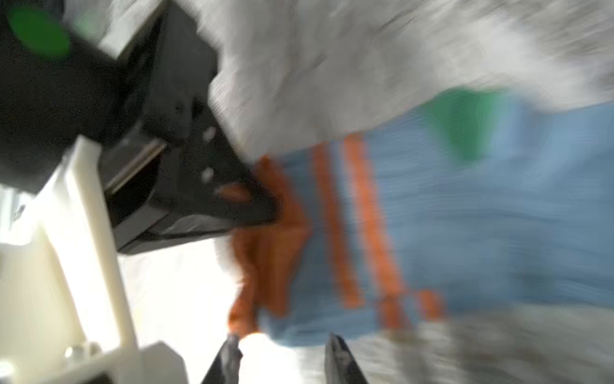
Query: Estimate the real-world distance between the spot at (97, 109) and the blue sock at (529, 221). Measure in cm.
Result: ~19.7 cm
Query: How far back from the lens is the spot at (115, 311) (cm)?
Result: The camera is 8.0 cm from the spot at (115, 311).
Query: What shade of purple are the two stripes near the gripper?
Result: The stripes are orange, not purple.
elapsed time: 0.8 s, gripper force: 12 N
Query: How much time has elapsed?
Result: The elapsed time is 0.8 s.
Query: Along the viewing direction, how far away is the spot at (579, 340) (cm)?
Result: It's about 15.2 cm away.
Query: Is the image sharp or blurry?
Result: The image is blurry, especially toward the right side.
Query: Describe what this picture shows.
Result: A black gripper is at the orange end of a blue, sock-like piece of fabric with orange stripes and a green patch, lying on a pale grey and white surface.
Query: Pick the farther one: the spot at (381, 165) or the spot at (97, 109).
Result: The spot at (381, 165), by depth.
